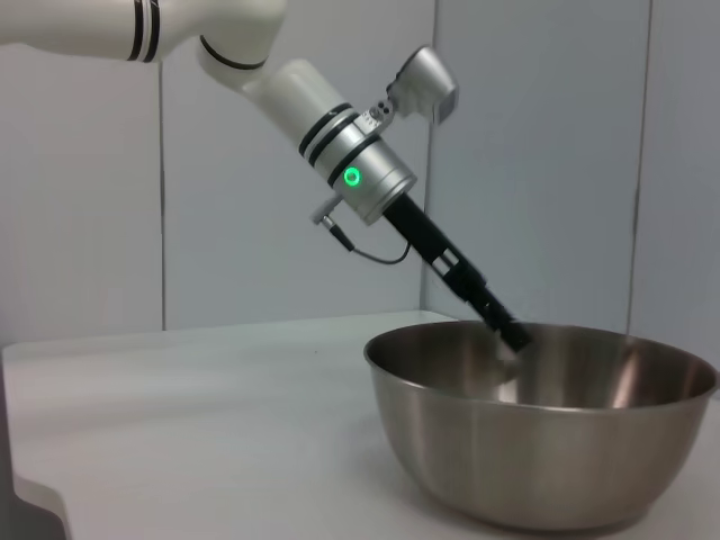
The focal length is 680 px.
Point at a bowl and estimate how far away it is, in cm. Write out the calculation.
Position in the image: (540, 451)
Edges: (382, 417), (695, 437)
Apparent size = √((695 − 382)² + (437 − 417)²) = 314 px
Real size ≈ 17.8 cm
Distance = focal length × real size / apparent size = 680 × 17.8 / 314 = 38.5 cm
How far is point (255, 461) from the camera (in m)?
0.49
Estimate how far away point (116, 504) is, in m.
0.42
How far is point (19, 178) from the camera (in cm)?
77.1
